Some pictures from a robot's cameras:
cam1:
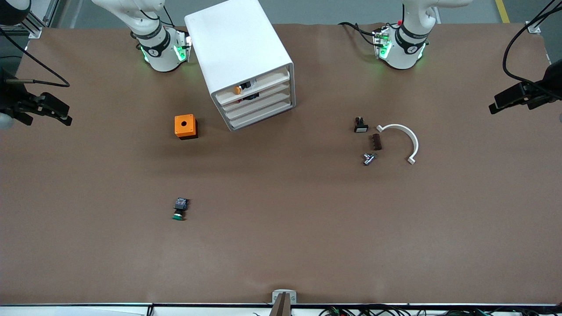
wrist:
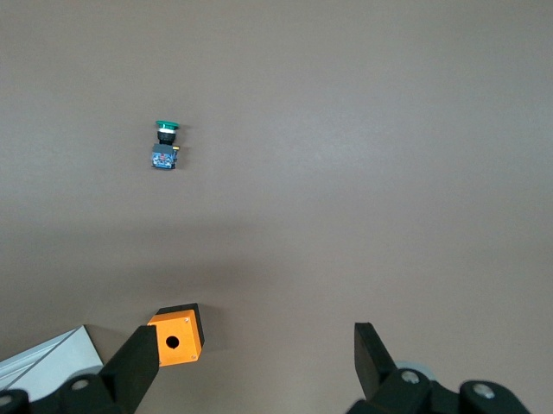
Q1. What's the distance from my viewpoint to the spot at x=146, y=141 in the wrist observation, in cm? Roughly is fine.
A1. Roughly 58 cm.

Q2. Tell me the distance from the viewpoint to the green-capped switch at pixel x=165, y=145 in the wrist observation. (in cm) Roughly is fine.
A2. Roughly 55 cm.

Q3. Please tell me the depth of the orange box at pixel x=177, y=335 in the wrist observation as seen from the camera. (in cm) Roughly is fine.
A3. Roughly 55 cm.

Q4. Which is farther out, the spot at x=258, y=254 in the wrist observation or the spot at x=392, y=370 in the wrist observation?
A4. The spot at x=258, y=254 in the wrist observation.

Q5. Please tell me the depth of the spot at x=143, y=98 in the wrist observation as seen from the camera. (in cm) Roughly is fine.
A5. Roughly 57 cm.

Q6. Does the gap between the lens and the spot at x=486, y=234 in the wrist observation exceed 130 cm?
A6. No.

